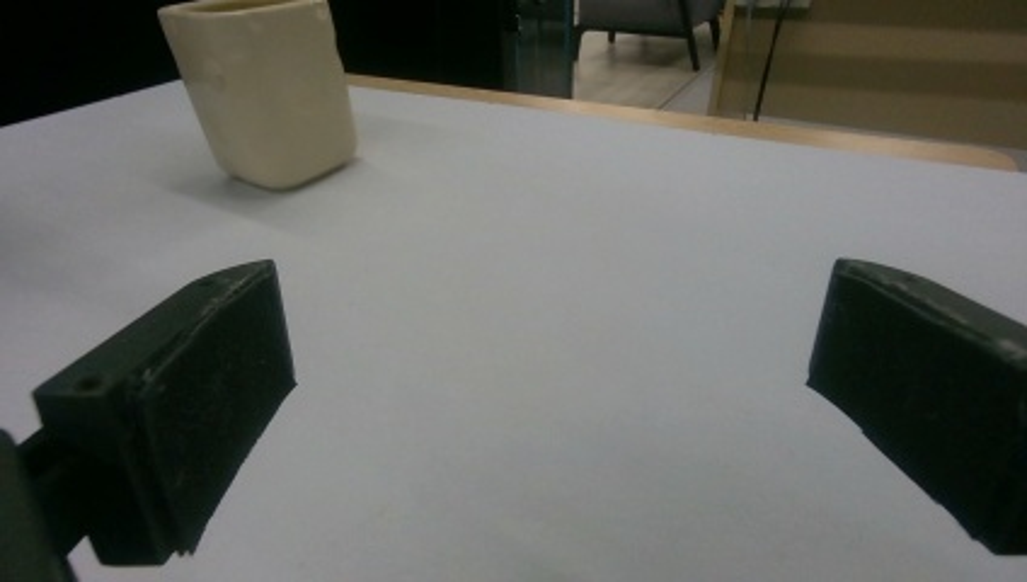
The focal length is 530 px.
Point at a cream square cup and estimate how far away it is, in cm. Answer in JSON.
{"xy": [265, 86], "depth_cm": 31.1}
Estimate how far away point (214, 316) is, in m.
0.070
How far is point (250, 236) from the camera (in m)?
0.308
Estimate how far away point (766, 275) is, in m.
0.250
